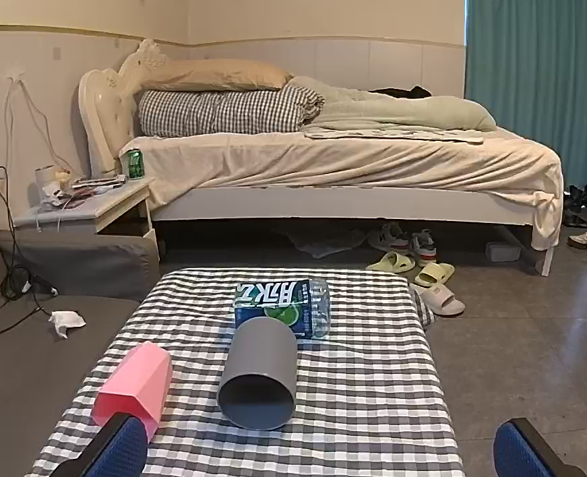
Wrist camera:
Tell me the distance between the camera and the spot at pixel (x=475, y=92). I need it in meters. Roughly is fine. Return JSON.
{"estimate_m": 2.9}
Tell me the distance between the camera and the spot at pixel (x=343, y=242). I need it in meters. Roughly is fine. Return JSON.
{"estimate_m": 2.0}
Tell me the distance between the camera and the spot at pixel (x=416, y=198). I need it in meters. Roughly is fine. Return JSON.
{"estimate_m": 1.7}
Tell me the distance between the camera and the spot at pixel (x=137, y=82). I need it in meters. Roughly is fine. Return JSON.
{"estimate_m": 1.9}
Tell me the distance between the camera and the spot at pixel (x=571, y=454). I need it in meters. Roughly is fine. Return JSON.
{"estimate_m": 0.8}
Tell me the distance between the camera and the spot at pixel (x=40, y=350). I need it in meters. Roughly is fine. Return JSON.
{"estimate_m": 0.8}
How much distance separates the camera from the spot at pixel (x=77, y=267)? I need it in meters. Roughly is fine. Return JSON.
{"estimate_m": 1.0}
